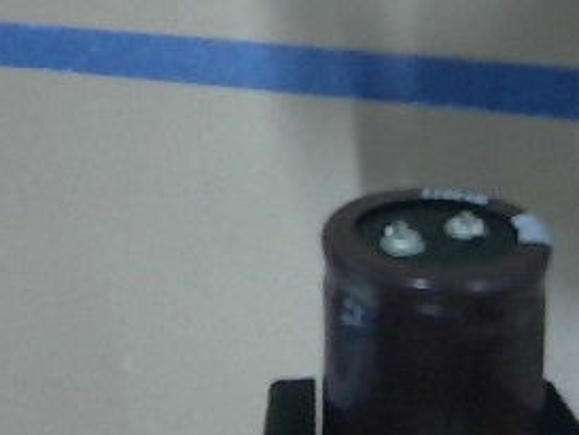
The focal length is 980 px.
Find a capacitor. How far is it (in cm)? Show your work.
Location: (433, 274)
Endpoints: (326, 390), (544, 392)
Apparent size = √((544 - 326)² + (392 - 390)²) = 218 px
Physical size ≈ 3.1 cm
Depth = focal length × physical size / apparent size = 980 × 3.1 / 218 = 13.9 cm
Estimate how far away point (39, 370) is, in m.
0.235
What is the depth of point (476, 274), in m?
0.129
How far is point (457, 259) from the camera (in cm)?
13.3
